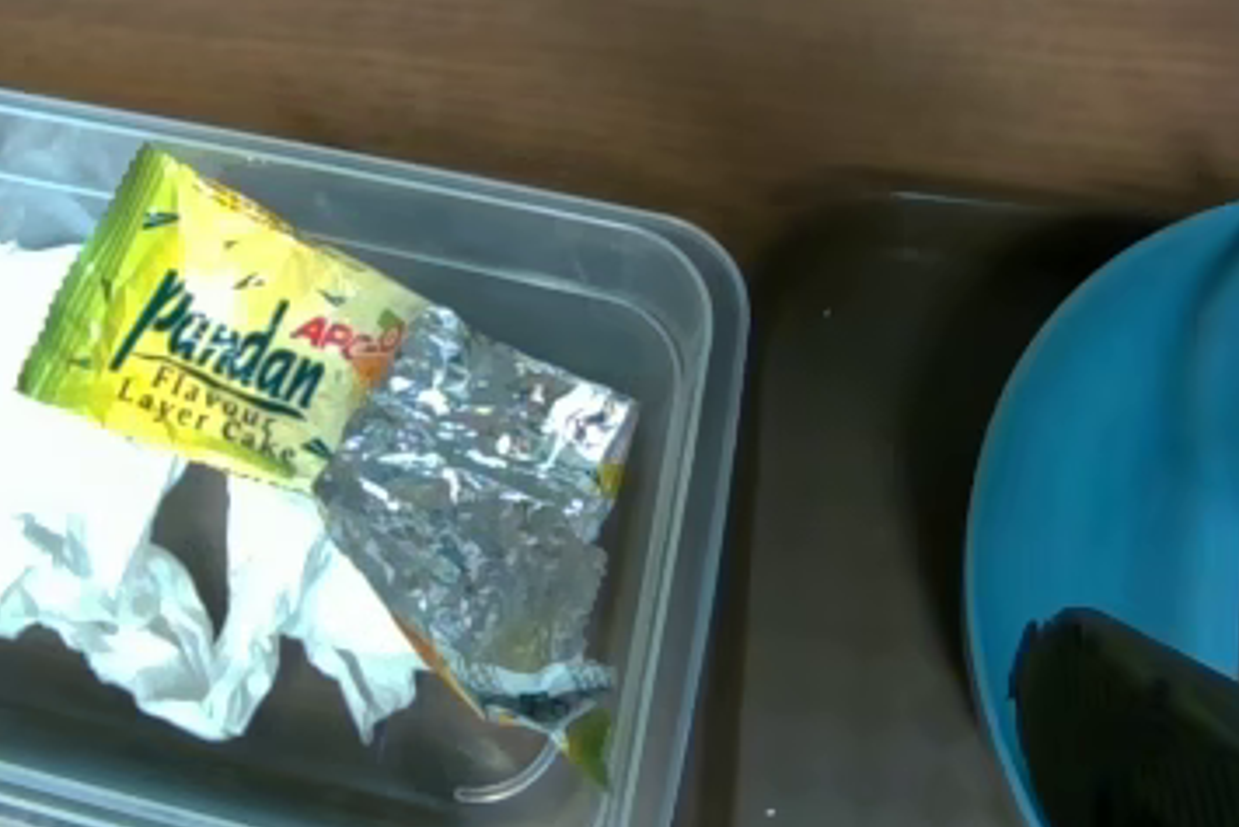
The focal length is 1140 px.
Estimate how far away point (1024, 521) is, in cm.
25.8
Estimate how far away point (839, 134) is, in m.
0.336
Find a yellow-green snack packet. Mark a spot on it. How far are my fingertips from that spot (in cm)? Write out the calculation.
Where the fingertips would meet: pixel (469, 678), depth: about 9.5 cm
Yellow-green snack packet: pixel (218, 343), depth: about 24.1 cm
Ahead = object depth - fingertip depth = 24.1 - 9.5 = 14.6 cm
Right of the fingertips: about -5.5 cm
Down from the fingertips: about -2.0 cm
Total distance = sqrt(ahead^2 + right^2 + down^2) = sqrt(14.6^2 + (-5.5)^2 + (-2.0)^2) = 15.7 cm
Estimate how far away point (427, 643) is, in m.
0.214
